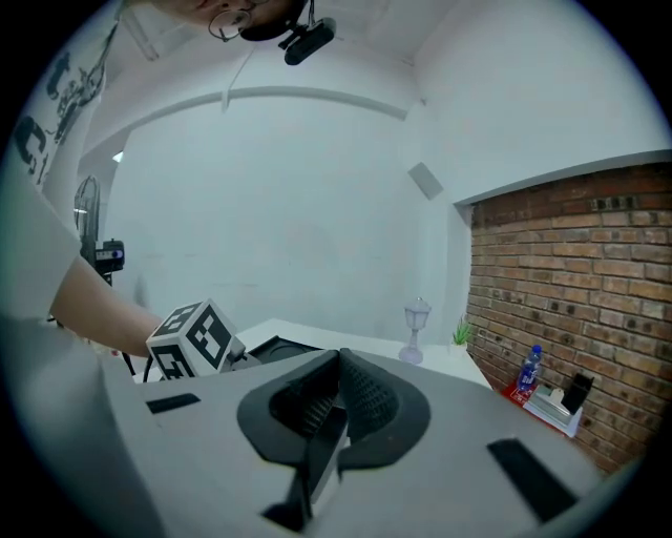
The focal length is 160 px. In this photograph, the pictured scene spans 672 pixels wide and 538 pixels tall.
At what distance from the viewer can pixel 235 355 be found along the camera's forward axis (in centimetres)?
17.2

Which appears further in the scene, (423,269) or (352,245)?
(423,269)

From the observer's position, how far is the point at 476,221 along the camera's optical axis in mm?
890

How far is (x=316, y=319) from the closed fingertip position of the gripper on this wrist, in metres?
0.879

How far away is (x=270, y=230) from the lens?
854 millimetres

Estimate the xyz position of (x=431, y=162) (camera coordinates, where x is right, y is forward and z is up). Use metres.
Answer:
(0.633, 0.869, 0.711)

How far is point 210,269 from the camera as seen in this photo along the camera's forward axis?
796mm

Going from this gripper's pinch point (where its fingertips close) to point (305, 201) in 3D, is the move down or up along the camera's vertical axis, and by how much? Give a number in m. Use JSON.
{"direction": "up", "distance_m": 0.441}

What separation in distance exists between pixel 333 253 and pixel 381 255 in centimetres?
31.4

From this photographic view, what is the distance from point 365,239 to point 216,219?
918 mm

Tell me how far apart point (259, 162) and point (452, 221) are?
51.07 inches

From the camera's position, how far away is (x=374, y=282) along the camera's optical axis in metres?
0.992

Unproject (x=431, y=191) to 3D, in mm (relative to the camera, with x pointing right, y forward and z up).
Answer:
(679, 994, 549)

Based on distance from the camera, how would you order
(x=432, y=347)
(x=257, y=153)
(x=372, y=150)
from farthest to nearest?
(x=372, y=150), (x=257, y=153), (x=432, y=347)

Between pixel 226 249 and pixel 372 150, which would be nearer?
pixel 226 249

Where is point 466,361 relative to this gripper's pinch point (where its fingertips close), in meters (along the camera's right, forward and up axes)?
(0.447, 0.296, -0.271)

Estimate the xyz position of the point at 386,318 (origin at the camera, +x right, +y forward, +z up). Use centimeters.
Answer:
(33.6, 102.9, -35.5)

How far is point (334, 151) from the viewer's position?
2.943ft

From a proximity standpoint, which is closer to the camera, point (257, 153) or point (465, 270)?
point (257, 153)

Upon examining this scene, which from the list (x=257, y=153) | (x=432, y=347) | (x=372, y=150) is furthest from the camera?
(x=372, y=150)

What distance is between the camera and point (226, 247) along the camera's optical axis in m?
0.809

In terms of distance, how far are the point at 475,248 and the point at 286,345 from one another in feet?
4.184

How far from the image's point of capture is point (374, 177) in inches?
37.72

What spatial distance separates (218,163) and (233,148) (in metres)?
0.134

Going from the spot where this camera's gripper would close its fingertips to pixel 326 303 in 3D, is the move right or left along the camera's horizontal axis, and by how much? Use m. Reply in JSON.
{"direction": "left", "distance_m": 0.064}

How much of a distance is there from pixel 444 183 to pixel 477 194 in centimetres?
25.5

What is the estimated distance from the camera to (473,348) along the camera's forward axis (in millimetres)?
852
